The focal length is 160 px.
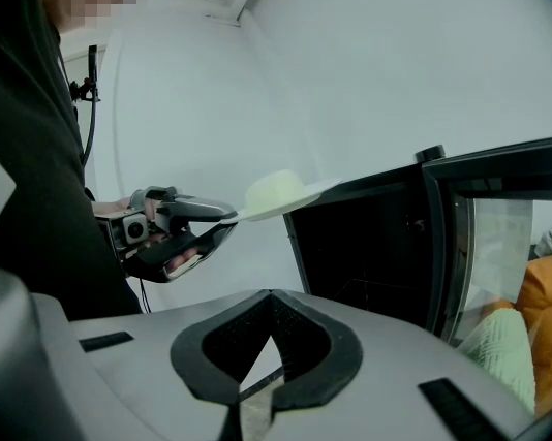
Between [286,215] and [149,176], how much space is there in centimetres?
58.0

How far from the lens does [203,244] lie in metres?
0.177

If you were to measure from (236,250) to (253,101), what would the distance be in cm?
86.4

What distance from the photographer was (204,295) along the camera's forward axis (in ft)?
1.992

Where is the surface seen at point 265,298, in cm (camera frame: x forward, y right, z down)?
(9.5, -0.7, 5.1)

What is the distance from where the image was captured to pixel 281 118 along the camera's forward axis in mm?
897

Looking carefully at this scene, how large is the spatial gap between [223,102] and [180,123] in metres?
0.277

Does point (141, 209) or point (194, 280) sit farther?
point (194, 280)

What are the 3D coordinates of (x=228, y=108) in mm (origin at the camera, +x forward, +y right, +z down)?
(719, -252, -608)

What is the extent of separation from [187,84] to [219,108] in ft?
0.792

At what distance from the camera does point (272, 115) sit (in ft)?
2.810

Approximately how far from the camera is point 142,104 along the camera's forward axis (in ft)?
1.603

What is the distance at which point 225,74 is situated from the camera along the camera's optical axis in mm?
717

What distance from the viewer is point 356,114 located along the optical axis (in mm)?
608

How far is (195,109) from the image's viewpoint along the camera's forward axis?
627 mm

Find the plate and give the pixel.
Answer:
(310, 193)

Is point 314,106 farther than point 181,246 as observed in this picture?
Yes
